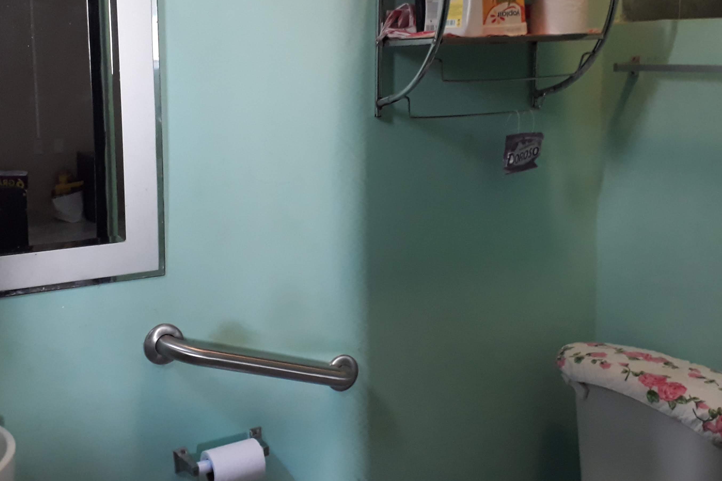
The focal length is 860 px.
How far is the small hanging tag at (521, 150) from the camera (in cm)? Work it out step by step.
Edge pixels: (523, 132), (523, 171)
Actual size ~ 8.5 cm
Apparent size = 171 - 132 = 39 px
Depth = focal length * actual size / apparent size = 860 * 8.5 / 39 = 187.4 cm
